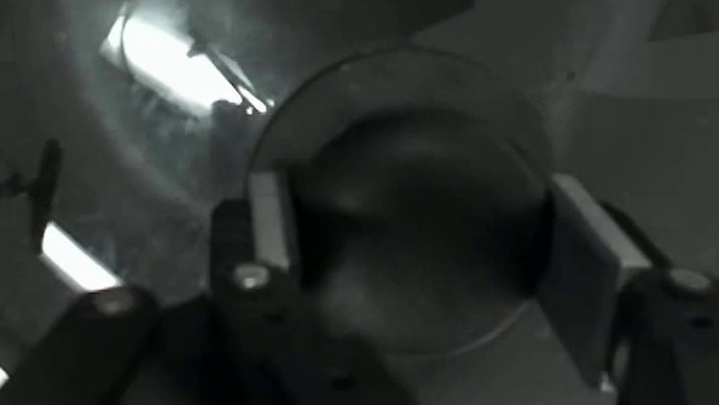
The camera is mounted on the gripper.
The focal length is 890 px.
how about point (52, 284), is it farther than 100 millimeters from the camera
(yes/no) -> yes
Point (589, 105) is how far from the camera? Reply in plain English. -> It's 223 millimeters away.
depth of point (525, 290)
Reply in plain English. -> That's 165 millimeters.
